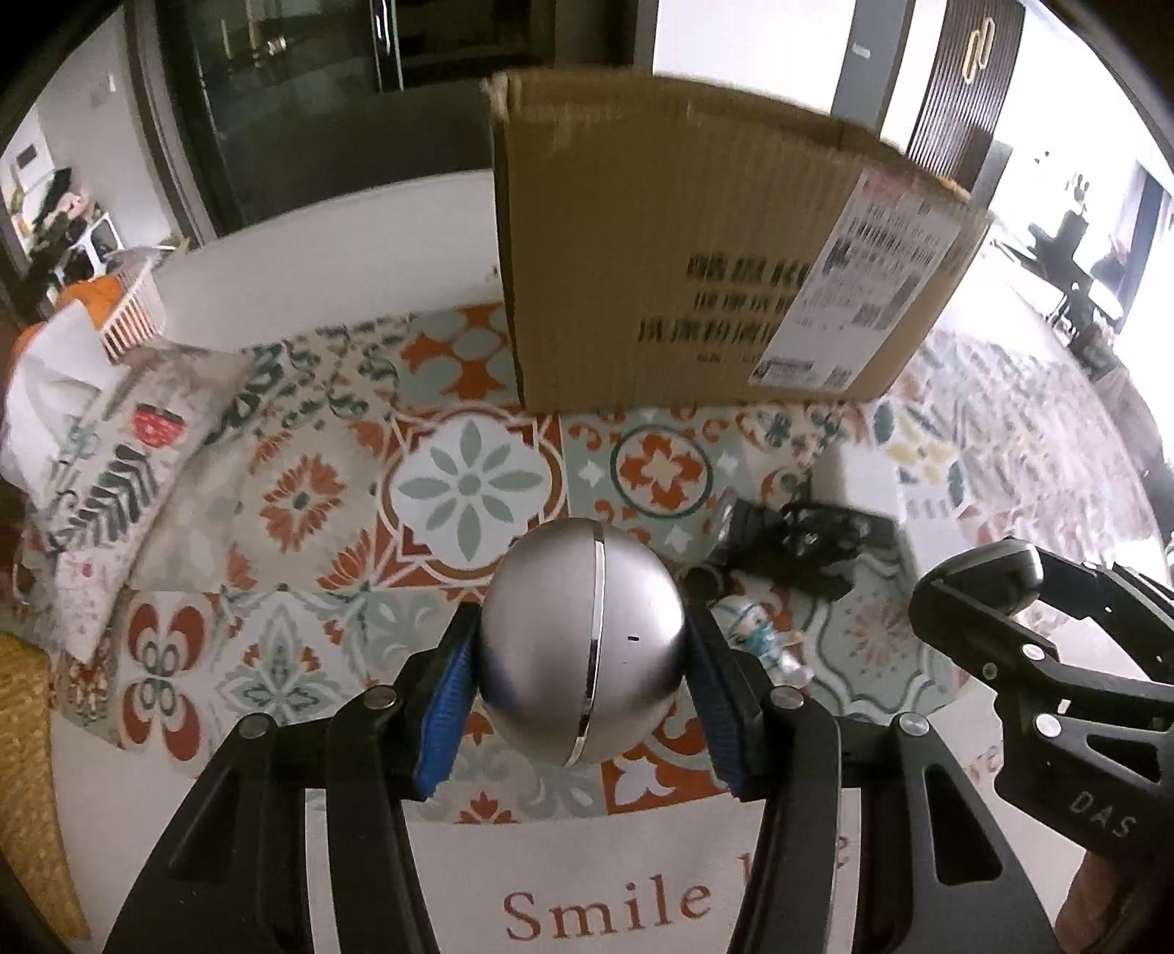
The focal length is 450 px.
**Question:** Identify the one closer to the camera: the cardboard box or the pale round gadget at pixel [580, 614].
**Answer:** the pale round gadget

**Question:** narrower than 10 cm, the pale round gadget at pixel [580, 614]? Return a boolean.
**Answer:** true

